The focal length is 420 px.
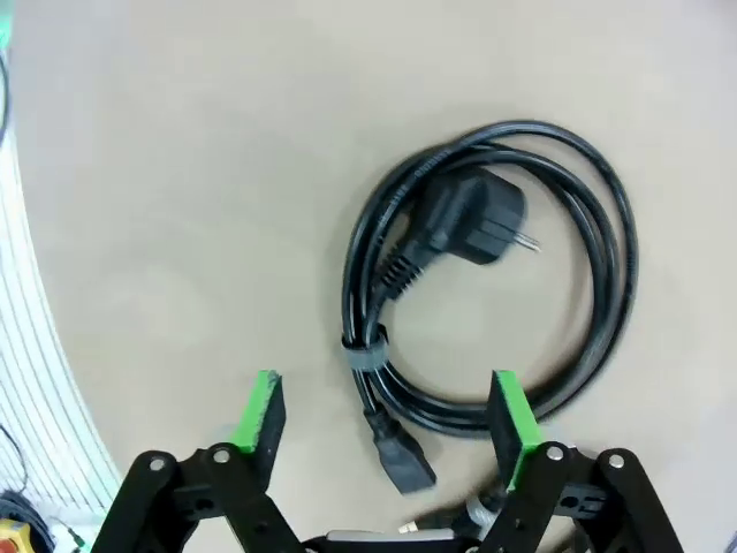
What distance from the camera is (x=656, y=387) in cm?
21.6

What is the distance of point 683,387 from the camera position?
0.712ft

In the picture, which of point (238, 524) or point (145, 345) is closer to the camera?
point (238, 524)

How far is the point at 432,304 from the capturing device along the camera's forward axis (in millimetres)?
198

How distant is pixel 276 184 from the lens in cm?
18.0

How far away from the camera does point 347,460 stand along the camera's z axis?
0.739 feet

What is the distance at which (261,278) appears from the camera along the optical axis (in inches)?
7.62

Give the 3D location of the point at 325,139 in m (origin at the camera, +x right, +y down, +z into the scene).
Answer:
(-0.020, -0.063, 0.174)

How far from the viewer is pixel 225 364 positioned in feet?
0.68

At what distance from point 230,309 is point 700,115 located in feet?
0.91

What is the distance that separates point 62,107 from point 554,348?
296mm

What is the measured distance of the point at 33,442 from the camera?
412mm

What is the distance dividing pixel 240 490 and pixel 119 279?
0.16m

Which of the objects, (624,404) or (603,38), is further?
(624,404)

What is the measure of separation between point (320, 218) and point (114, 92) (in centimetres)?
12.6

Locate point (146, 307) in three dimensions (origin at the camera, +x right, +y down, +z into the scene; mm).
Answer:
(-119, 12, 198)

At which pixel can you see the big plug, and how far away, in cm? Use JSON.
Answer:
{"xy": [471, 220], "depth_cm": 15.5}
